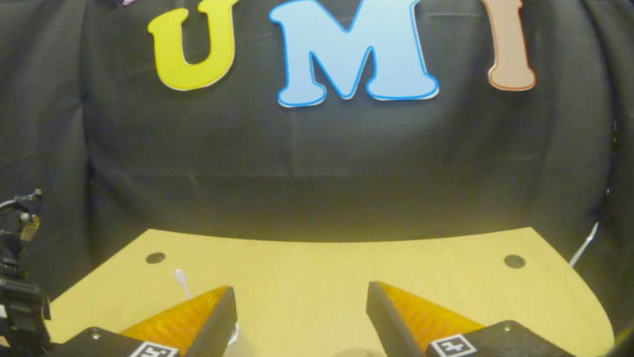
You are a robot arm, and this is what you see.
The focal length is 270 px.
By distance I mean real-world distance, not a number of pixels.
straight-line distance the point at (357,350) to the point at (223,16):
0.897 meters
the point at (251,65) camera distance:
0.616 meters
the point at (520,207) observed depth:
0.554 meters
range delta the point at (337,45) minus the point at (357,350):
0.223 meters
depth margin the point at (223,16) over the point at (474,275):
0.117 meters
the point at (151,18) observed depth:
0.597 meters
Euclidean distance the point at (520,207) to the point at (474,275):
0.263 meters
